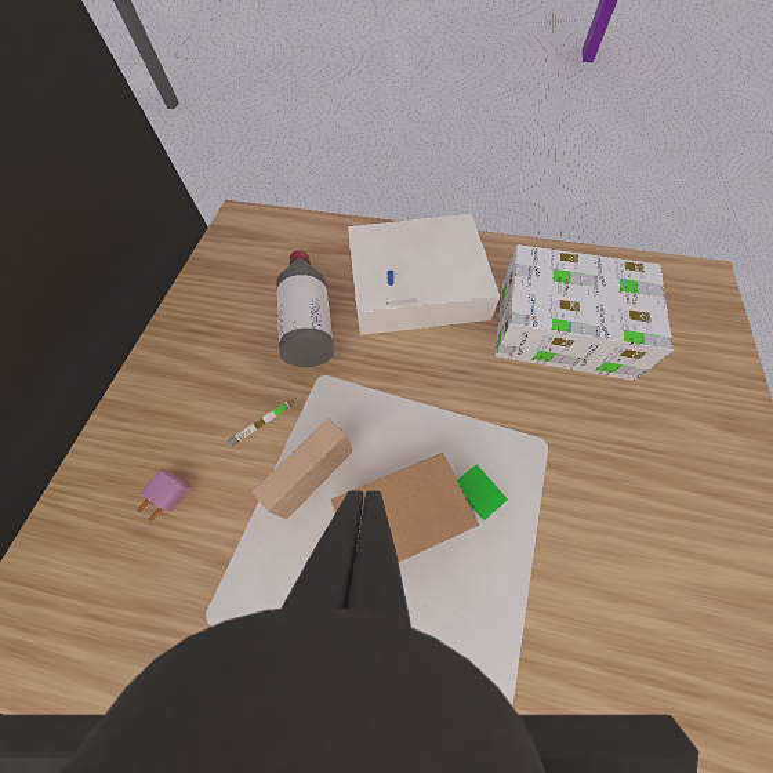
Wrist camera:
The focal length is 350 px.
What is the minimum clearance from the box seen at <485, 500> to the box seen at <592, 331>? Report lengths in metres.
0.159 meters
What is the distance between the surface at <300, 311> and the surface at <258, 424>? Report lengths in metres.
0.153 meters
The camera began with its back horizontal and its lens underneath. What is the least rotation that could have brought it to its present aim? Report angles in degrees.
27 degrees
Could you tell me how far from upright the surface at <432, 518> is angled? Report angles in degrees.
90 degrees
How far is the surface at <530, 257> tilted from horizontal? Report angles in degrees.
0 degrees
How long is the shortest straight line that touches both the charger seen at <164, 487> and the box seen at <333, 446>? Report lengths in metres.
0.098 meters
